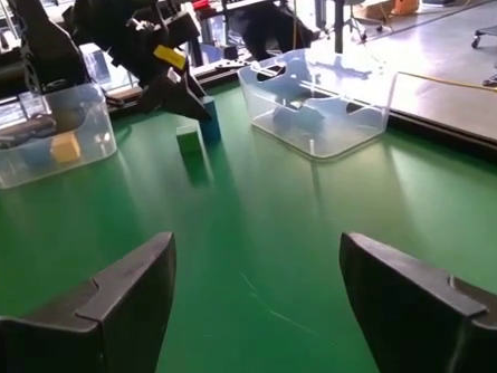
- the small green block located at (189, 141) horizontal side vs hand: left
- TCP approach offset of the small green block located at (189, 141) (cm): 41.9
